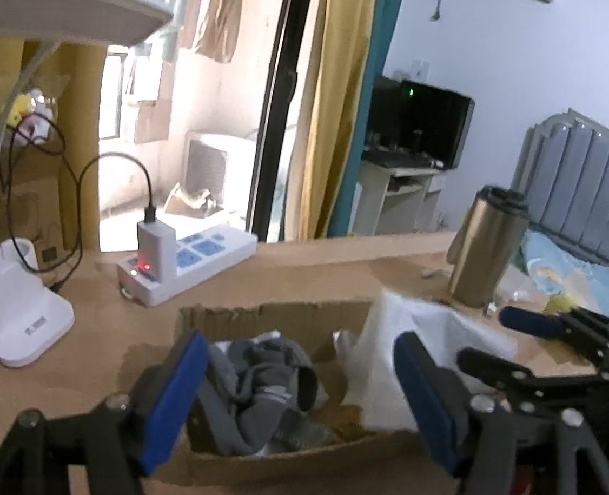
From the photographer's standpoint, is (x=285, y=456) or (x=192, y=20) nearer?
(x=285, y=456)

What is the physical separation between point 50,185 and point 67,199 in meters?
0.068

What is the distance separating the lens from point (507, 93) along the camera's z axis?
5.454 ft

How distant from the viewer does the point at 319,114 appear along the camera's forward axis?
0.928 m

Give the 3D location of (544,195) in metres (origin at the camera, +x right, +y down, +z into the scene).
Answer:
(1.546, -0.340, 1.712)

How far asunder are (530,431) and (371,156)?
4.645ft

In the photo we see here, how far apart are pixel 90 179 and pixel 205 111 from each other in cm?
218.7

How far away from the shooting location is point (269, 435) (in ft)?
0.626

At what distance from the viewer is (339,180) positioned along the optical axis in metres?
1.108

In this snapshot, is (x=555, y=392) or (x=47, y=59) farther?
(x=47, y=59)

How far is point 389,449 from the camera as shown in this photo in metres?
0.194

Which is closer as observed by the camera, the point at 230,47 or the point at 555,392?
the point at 555,392

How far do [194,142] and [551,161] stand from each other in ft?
8.240

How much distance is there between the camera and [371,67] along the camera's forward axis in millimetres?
1014

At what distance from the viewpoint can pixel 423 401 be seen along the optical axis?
0.086m

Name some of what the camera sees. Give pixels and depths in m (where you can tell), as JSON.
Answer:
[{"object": "shallow cardboard box", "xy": [278, 461], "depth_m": 0.152}, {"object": "power strip", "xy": [191, 266], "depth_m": 0.366}, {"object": "white cloth", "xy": [386, 363]}, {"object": "white desk lamp", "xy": [24, 315], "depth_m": 0.233}]

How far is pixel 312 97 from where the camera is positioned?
0.939 meters

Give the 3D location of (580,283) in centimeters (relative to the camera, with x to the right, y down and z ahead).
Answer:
(41.2, 5.2, 36.7)
